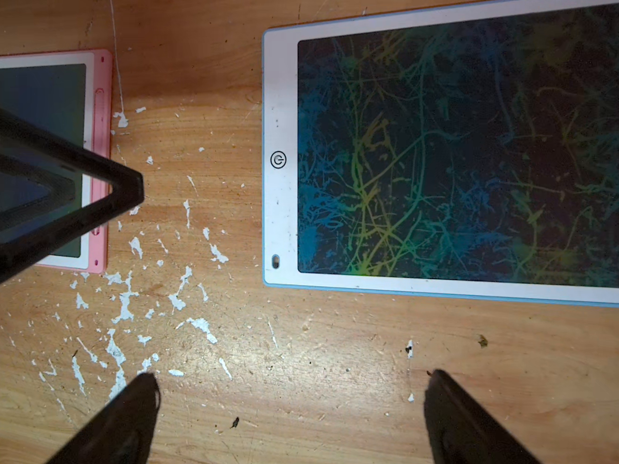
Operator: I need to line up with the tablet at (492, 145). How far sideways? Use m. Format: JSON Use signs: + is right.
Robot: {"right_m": 0.134}
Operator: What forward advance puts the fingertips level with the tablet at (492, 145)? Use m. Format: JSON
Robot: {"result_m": 0.149}
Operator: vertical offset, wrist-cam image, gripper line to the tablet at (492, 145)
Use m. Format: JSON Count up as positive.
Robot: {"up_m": 0.031}
